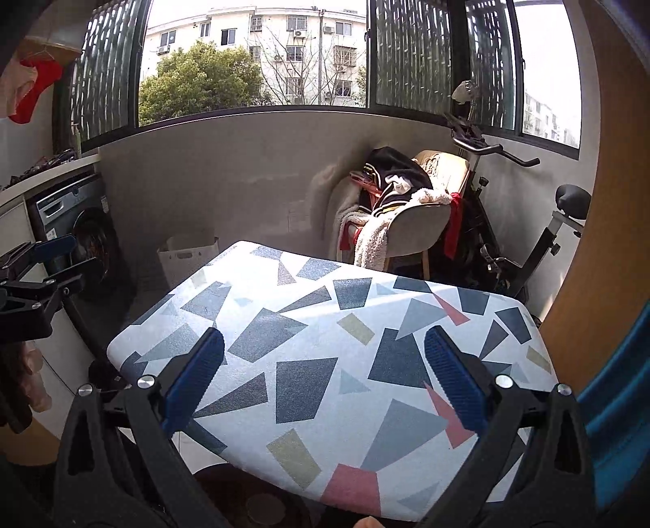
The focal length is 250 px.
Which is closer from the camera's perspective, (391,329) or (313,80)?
(391,329)

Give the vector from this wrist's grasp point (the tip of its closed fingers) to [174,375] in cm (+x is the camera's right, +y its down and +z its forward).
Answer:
(-5.6, 0.5, -5.8)

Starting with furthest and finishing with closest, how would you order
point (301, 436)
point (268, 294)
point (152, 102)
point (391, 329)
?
point (152, 102) → point (268, 294) → point (391, 329) → point (301, 436)

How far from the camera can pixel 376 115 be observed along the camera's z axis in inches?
48.83

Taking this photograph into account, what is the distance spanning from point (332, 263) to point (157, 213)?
1090 millimetres

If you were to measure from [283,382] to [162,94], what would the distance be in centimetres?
163.4

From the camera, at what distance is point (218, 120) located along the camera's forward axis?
1.047 metres

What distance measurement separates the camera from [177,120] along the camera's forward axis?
1018 millimetres

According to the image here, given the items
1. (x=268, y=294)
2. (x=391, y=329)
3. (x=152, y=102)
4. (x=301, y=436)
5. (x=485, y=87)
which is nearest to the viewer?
(x=301, y=436)

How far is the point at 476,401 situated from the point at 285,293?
575 mm

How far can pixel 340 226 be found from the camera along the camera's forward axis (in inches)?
48.46

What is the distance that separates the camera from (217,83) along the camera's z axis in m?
1.119

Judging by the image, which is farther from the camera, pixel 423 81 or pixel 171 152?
pixel 423 81

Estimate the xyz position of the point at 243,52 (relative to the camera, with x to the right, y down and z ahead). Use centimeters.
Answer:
(-49.1, -124.9, 104.9)

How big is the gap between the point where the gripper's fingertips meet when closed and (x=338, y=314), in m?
0.429

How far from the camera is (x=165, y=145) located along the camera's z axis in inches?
40.03

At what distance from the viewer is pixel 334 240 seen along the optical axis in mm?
1309

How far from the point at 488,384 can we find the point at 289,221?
1410 mm

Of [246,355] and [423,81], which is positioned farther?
[423,81]

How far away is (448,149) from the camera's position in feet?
4.737

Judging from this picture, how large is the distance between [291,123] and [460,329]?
119.6 centimetres

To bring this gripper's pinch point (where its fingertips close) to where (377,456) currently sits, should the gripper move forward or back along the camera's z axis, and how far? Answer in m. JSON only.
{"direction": "forward", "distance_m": 0.140}

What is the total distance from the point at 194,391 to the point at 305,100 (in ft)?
5.172

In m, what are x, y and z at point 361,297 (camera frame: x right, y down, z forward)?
(0.088, 0.092, 0.607)

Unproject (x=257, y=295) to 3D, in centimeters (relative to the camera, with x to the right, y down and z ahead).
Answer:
(-16.7, 8.8, 60.0)

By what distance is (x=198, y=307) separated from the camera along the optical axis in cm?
54.6

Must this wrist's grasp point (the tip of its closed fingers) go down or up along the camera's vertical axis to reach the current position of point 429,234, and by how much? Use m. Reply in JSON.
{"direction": "up", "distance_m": 0.151}
